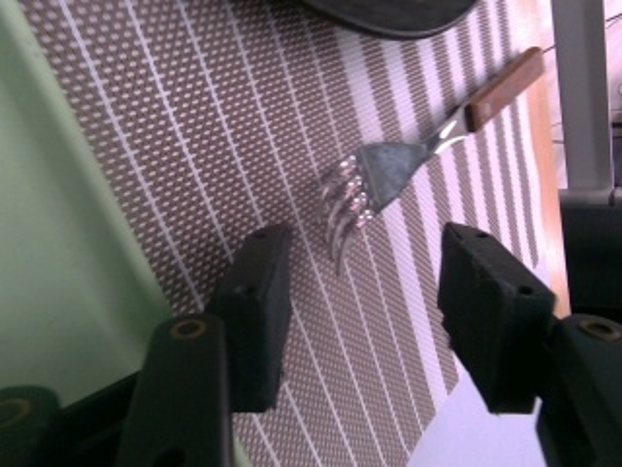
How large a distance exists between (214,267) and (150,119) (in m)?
0.038

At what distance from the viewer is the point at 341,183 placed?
137 millimetres

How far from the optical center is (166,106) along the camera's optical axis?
3.83 inches

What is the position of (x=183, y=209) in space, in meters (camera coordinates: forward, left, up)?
(0.102, 0.030, 0.006)

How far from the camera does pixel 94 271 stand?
87mm

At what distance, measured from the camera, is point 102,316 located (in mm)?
89

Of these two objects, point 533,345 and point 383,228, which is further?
point 383,228

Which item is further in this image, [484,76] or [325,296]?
[484,76]

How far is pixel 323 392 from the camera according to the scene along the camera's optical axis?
0.141 m

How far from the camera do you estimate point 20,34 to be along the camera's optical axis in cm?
7.5

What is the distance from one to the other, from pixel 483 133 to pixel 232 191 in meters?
0.140

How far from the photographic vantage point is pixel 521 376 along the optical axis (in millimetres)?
72

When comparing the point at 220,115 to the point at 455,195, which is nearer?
the point at 220,115

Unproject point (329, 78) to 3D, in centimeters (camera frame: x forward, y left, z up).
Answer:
(13.0, -0.6, 4.8)

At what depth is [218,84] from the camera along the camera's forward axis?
10.6 cm

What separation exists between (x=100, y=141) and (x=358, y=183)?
0.263 feet

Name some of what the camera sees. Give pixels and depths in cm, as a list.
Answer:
- green tray (4, 213): 7.7 cm
- striped placemat (208, 146): 10.5 cm
- fork (374, 191): 14.8 cm

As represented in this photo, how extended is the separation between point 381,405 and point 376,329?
1.26 inches
